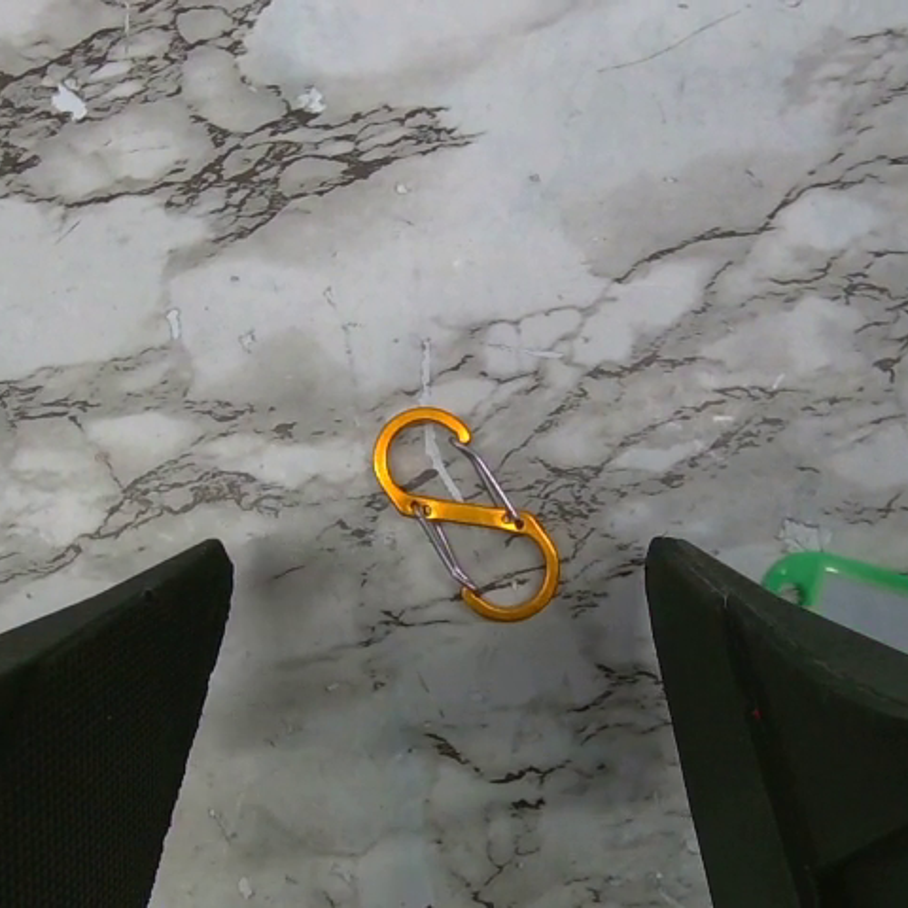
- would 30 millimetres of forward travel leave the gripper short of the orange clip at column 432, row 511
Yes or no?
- no
